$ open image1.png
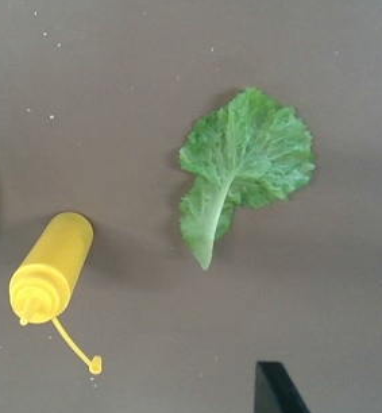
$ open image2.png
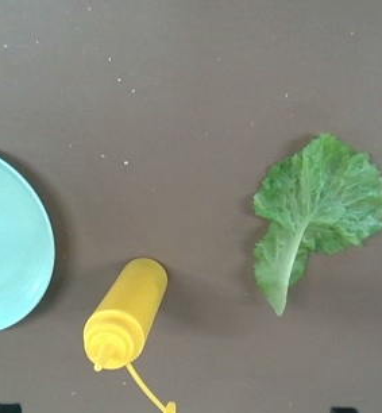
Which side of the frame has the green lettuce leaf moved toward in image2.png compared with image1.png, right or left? right
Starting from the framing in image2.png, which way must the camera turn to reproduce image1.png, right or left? right
